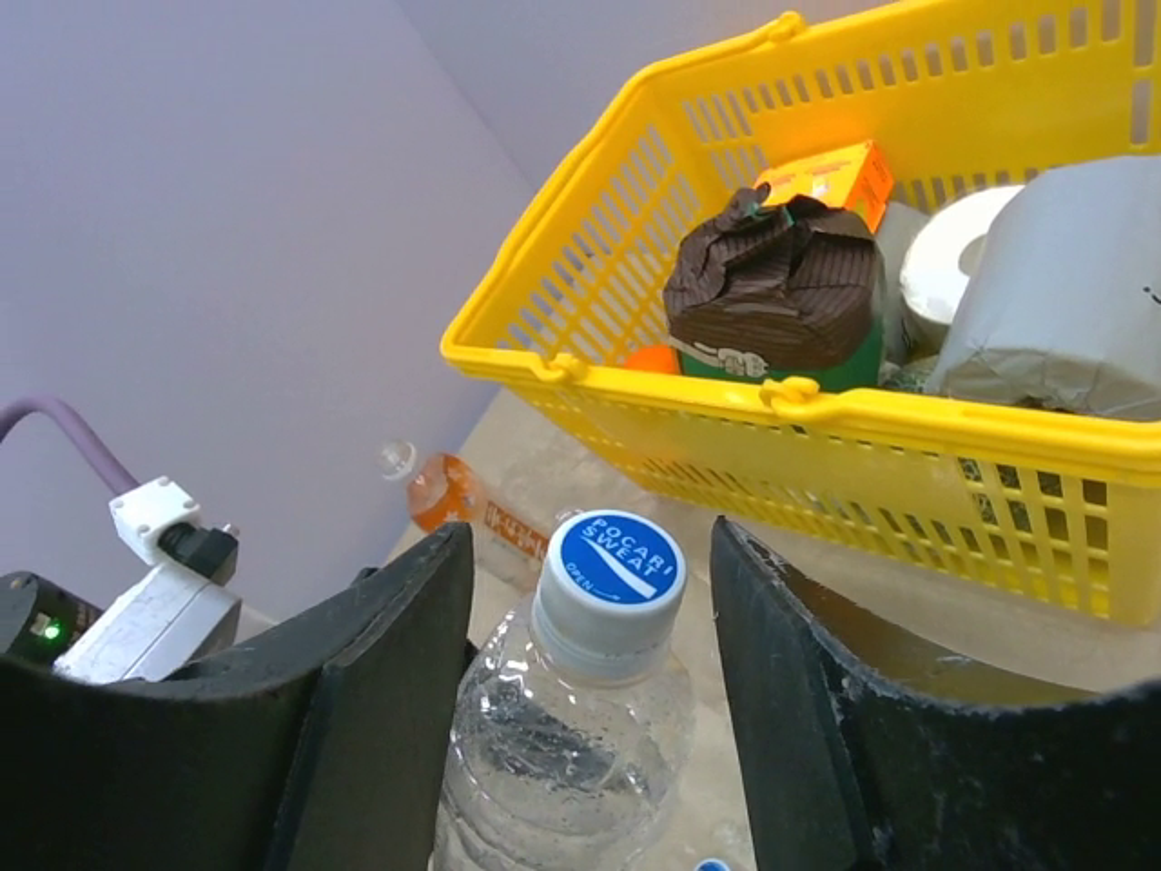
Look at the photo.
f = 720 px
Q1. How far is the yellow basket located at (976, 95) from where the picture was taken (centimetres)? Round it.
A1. 46 cm

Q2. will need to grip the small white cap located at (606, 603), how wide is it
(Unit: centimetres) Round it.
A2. 3 cm

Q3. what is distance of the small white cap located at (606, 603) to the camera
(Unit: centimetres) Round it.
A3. 13 cm

